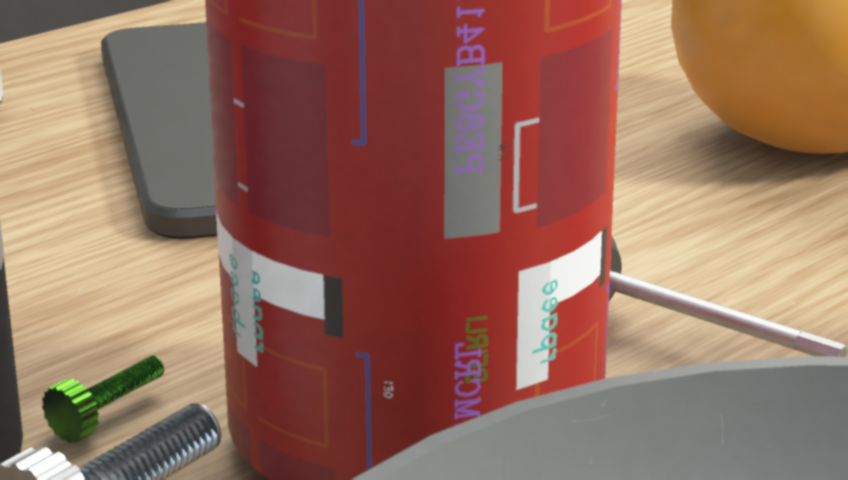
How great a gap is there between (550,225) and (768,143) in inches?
7.86

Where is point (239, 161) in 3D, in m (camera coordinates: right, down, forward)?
(-0.032, -0.014, 0.313)

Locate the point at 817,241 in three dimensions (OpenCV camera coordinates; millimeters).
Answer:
(97, 0, 446)

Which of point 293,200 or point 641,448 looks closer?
point 641,448

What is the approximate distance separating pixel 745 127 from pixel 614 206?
48 mm

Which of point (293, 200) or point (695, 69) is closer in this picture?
point (293, 200)

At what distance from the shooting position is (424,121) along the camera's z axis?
0.293m

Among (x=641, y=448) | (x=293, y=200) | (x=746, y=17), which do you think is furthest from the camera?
(x=746, y=17)

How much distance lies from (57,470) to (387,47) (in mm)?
91

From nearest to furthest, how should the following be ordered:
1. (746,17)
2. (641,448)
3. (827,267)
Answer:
(641,448)
(827,267)
(746,17)

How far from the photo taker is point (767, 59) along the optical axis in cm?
46.4

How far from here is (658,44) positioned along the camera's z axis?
0.590 m

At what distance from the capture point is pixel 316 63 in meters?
0.293

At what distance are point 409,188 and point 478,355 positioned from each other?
34 millimetres

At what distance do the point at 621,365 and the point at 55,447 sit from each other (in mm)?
120

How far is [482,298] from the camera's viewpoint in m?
0.308

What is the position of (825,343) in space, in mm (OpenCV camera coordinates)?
(82, 21, 369)

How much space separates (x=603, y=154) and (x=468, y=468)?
0.240ft

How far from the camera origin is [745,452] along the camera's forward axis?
0.947 feet

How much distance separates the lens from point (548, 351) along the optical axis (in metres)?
0.320

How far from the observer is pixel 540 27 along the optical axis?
293 millimetres

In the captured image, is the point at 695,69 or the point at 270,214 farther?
the point at 695,69

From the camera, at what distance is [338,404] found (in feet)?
1.041
